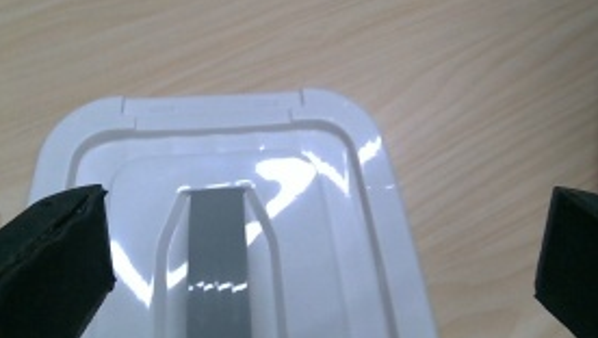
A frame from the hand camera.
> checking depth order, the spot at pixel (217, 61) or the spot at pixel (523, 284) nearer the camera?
spot at pixel (523, 284)
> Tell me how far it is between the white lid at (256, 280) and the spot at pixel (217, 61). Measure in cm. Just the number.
13.2
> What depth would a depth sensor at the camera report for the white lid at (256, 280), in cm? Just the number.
20.5
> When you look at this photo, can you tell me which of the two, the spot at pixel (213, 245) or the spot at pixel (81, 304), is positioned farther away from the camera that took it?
spot at pixel (213, 245)
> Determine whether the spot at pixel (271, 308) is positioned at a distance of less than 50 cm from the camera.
Yep
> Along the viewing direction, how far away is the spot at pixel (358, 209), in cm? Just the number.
22.5
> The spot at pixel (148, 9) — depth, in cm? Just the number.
29.0
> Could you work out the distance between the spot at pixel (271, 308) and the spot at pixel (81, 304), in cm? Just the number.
12.9
